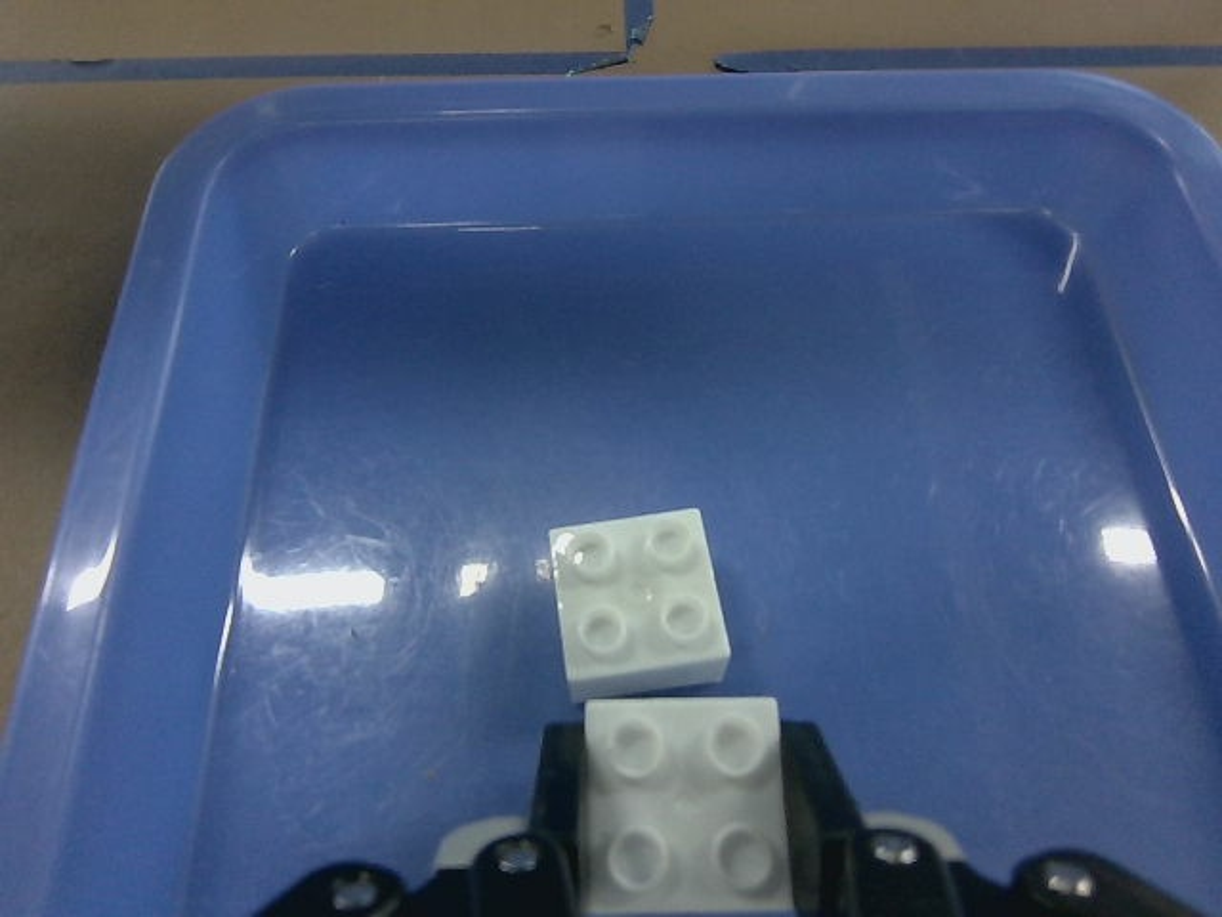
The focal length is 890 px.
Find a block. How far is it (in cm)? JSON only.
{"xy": [642, 629], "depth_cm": 17.3}
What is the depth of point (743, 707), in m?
0.147
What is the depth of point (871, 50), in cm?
28.6
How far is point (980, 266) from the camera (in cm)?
24.2
